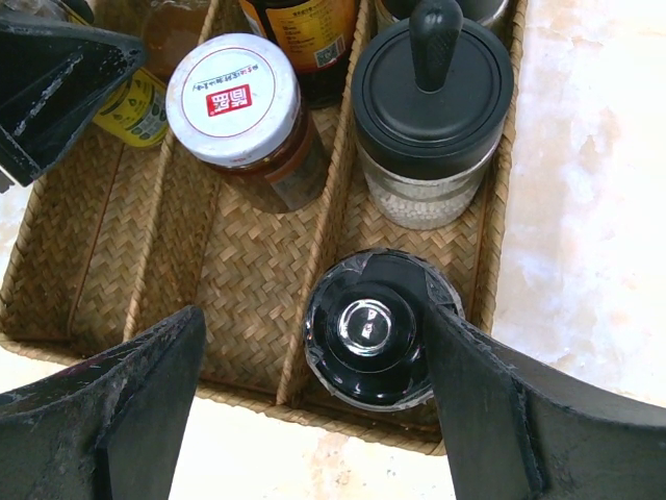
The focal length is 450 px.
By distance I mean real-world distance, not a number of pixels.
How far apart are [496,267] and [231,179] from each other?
134 mm

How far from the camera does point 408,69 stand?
0.174 m

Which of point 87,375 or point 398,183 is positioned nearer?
point 87,375

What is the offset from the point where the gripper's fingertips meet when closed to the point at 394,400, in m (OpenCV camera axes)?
(0.028, 0.032, 0.010)

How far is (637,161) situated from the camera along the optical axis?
0.263 metres

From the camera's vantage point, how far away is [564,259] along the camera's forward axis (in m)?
0.258

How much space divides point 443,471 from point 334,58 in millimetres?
236

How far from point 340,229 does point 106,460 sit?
208 mm

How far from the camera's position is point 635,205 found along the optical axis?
0.848 feet

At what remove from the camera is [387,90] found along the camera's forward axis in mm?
174

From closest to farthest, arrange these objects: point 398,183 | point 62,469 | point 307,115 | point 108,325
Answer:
point 62,469, point 398,183, point 307,115, point 108,325

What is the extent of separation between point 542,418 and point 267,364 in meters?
0.215

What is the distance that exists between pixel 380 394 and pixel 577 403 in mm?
92

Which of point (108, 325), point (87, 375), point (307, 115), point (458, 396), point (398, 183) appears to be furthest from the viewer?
point (108, 325)

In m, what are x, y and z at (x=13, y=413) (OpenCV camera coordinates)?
(-0.047, 0.024, 0.064)

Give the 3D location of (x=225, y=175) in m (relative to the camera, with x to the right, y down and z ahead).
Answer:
(-0.053, -0.037, 0.221)

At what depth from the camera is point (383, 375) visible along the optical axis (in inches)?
6.07

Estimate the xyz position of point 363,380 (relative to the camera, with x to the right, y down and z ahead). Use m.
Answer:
(0.011, 0.045, 0.156)

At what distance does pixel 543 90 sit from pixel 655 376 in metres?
0.176

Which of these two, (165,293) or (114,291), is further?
(114,291)

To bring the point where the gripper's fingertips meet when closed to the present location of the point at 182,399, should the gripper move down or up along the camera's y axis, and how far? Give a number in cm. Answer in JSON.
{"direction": "down", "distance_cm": 2.0}

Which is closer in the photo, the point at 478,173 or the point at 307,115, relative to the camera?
the point at 478,173

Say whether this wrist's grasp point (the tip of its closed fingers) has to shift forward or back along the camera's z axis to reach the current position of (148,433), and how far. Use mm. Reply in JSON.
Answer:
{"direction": "back", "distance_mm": 50}

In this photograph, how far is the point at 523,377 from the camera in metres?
0.087

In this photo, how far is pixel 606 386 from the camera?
242mm

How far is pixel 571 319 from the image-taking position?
25.1cm

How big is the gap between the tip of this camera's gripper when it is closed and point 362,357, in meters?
0.023
